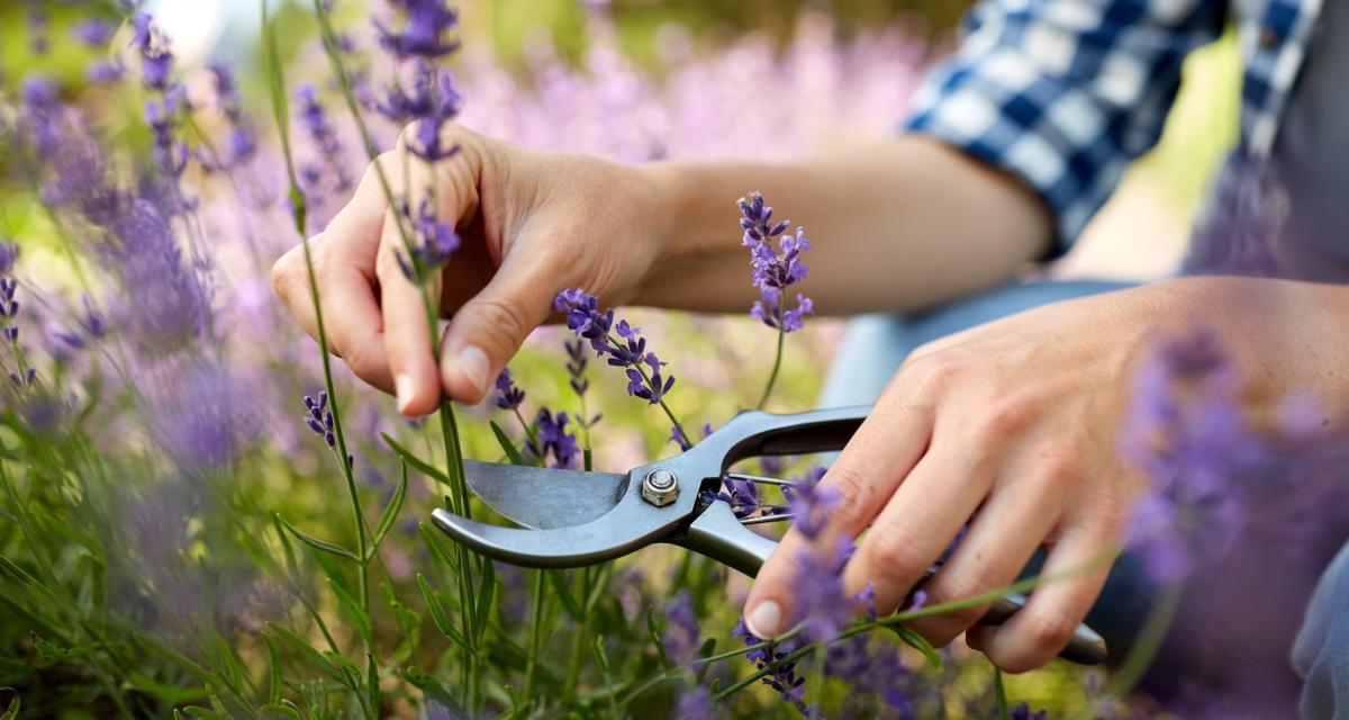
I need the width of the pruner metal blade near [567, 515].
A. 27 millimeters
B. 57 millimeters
A
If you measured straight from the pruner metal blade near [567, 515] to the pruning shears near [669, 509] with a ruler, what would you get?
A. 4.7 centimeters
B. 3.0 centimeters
B
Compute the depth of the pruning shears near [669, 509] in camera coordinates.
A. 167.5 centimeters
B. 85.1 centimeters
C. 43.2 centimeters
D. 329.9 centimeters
C
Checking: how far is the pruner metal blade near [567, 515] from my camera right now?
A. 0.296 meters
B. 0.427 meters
B
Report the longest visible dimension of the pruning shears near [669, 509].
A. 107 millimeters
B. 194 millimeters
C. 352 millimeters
B
